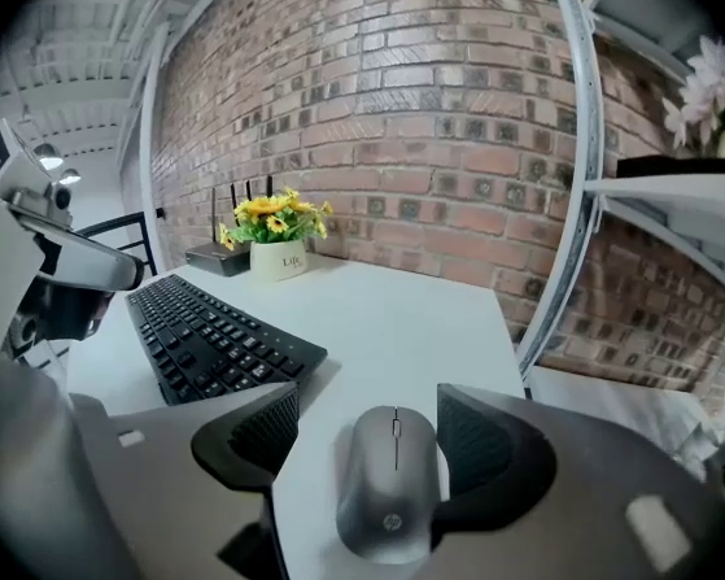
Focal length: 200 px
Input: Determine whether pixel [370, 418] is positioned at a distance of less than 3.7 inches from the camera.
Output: No.
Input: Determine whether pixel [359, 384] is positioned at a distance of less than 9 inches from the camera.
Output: Yes.
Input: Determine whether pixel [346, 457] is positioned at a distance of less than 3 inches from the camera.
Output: No.
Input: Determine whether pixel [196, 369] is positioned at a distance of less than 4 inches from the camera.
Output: No.
